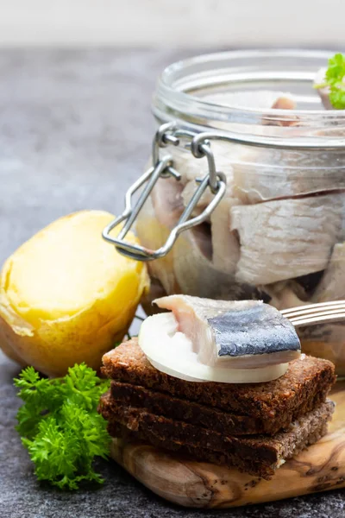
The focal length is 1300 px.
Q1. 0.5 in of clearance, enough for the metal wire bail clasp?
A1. no

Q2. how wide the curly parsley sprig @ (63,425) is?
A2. 1.4 in

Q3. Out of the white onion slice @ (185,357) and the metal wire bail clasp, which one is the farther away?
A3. the metal wire bail clasp

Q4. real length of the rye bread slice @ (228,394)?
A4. 2.7 in

